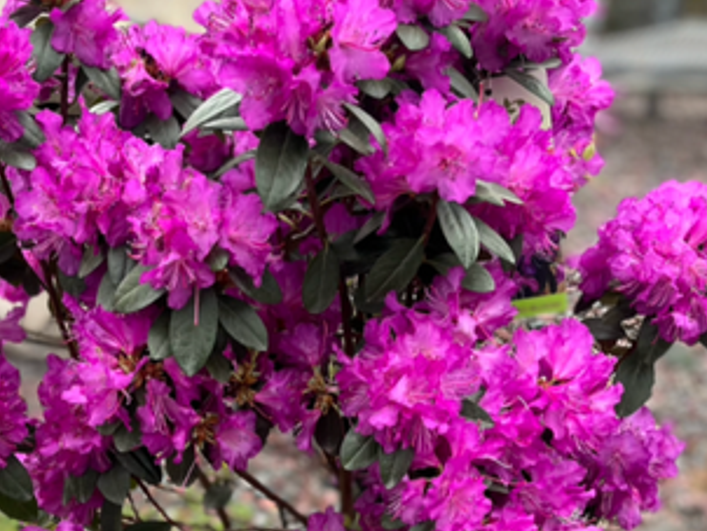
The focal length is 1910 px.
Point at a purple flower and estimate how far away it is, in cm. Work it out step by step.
Location: (293, 43)
Endpoints: (204, 3), (382, 76)
Span in pixels = sqrt((382 - 204)**2 + (76 - 3)**2) = 192 px
Actual span ~ 10.9 cm
Depth = focal length * actual span / span in pixels = 1910 * 10.9 / 192 = 108.4 cm
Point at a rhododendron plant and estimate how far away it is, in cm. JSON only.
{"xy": [275, 321], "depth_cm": 122.5}
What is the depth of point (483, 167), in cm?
109.7
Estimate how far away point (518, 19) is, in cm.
116.0
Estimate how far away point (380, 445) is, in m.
1.148
